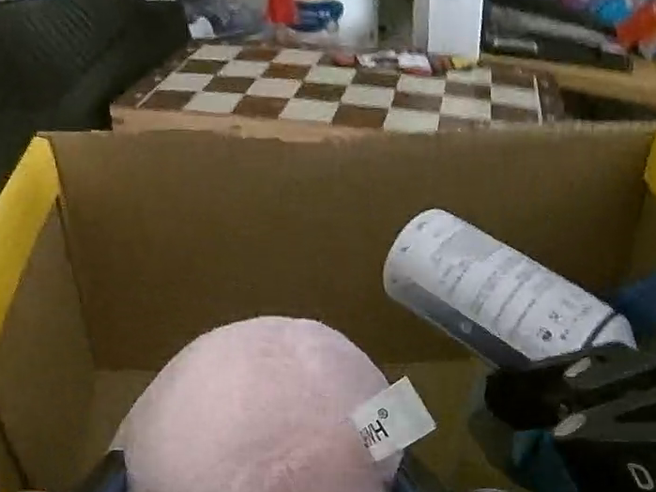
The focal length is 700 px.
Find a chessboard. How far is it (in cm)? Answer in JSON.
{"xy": [336, 88], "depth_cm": 43.6}
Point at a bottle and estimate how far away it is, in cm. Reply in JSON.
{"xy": [495, 295], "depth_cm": 18.3}
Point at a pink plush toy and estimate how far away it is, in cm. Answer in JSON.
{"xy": [261, 473], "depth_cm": 12.1}
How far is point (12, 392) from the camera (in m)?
0.197
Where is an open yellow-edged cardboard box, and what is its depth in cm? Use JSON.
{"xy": [355, 201], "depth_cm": 24.9}
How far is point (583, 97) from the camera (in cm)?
51.6
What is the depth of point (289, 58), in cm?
47.9
